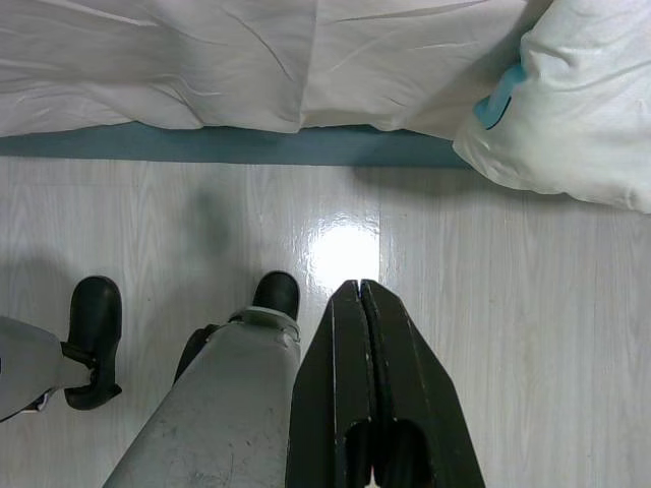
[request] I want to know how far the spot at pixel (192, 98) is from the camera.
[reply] 349 millimeters
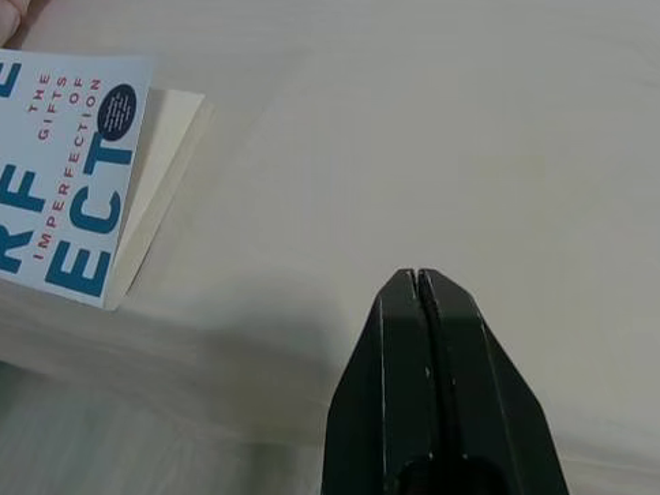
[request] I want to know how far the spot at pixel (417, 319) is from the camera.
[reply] 84 millimeters
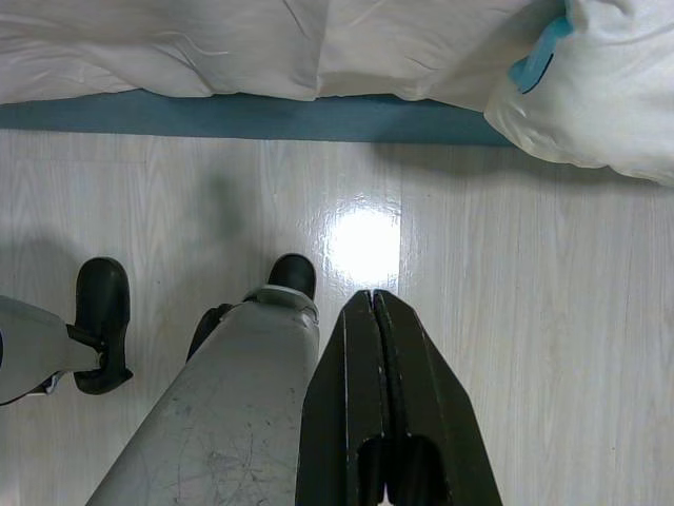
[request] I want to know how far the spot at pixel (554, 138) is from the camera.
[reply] 273 millimeters
